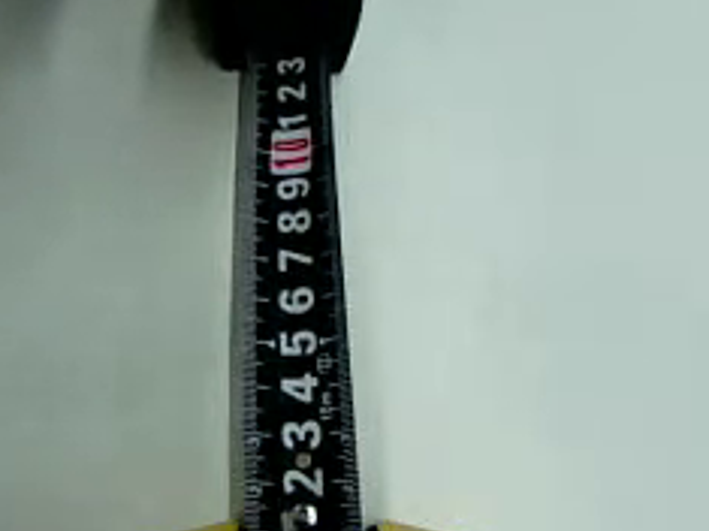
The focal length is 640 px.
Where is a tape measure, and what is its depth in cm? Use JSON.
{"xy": [300, 520], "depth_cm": 11.3}
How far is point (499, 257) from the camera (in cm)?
16.1
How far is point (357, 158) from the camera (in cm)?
17.2
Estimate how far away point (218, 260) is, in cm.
15.6
